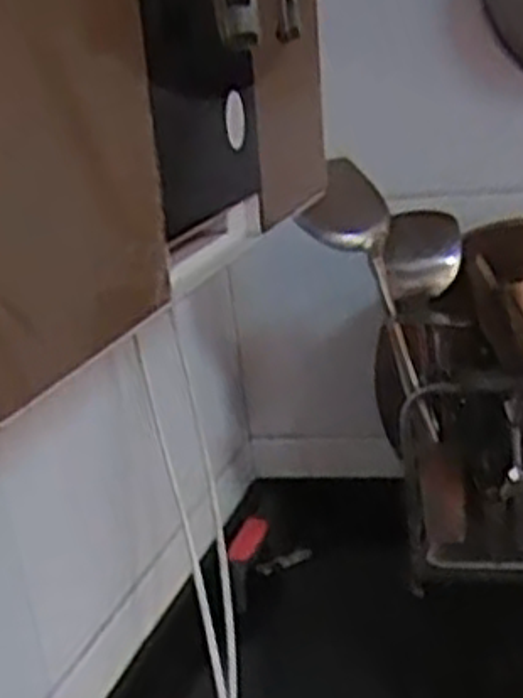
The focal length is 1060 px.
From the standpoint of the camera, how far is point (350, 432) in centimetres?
138.8

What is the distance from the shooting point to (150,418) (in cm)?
98.3

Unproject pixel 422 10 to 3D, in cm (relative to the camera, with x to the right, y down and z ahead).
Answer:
(16.8, -34.8, 113.0)

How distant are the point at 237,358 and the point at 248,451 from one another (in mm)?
164

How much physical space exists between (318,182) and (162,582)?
45.1 centimetres

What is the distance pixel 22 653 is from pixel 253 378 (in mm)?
463

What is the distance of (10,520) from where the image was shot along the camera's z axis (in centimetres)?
83.7

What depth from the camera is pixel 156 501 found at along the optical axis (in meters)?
1.044

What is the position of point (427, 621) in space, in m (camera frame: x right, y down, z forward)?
(0.201, 0.332, 1.255)

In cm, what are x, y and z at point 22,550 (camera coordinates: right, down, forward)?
(-19.3, 16.4, 86.6)

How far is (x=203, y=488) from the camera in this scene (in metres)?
1.186

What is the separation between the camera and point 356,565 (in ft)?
4.089

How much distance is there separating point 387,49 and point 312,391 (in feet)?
1.370

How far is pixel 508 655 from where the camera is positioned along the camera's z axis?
49.57 inches

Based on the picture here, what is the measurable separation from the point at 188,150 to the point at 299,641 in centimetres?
67.5

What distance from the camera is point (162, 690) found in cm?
99.3

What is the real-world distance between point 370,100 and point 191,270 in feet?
1.791

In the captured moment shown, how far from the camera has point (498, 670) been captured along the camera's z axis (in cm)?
125.6
